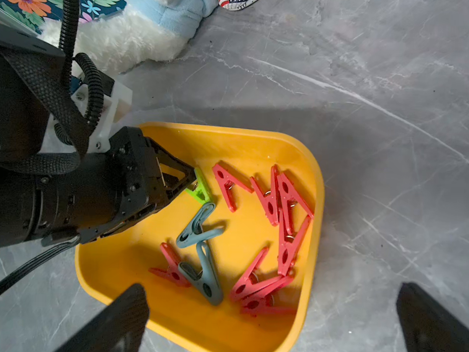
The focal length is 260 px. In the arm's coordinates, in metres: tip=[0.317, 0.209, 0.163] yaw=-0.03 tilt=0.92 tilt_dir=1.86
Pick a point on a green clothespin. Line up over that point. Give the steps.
Green clothespin: at (202, 191)
Spot straight below the gripper: (333, 279)
Offset right in the picture ~ -0.139 m
Offset up in the picture ~ 0.083 m
Picture right, in the arm's axes = (cos(yaw), sin(yaw)) = (cos(-0.03), sin(-0.03)) = (1.000, -0.030)
Picture up, in the arm's axes = (-sin(yaw), cos(yaw)) = (0.030, 1.000)
Move = offset right * picture right + offset up * picture up = -0.139 * (1.000, -0.030) + 0.083 * (0.030, 1.000) = (-0.137, 0.087) m
Target = tip + move = (0.317, 0.209) + (-0.137, 0.087) = (0.180, 0.296) m
Length of the move = sqrt((-0.137)**2 + 0.087**2) = 0.162 m
Already lined up (within 0.02 m)? 0.162 >= 0.02, so no
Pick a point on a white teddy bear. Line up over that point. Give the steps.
White teddy bear: at (166, 7)
Spot straight below the gripper: (333, 279)
Offset right in the picture ~ -0.168 m
Offset up in the picture ~ 0.289 m
Picture right, in the arm's axes = (cos(yaw), sin(yaw)) = (cos(-0.03), sin(-0.03)) = (1.000, -0.030)
Picture up, in the arm's axes = (-sin(yaw), cos(yaw)) = (0.030, 1.000)
Move = offset right * picture right + offset up * picture up = -0.168 * (1.000, -0.030) + 0.289 * (0.030, 1.000) = (-0.159, 0.294) m
Target = tip + move = (0.317, 0.209) + (-0.159, 0.294) = (0.158, 0.503) m
Length of the move = sqrt((-0.159)**2 + 0.294**2) = 0.334 m
Already lined up (within 0.02 m)? 0.334 >= 0.02, so no
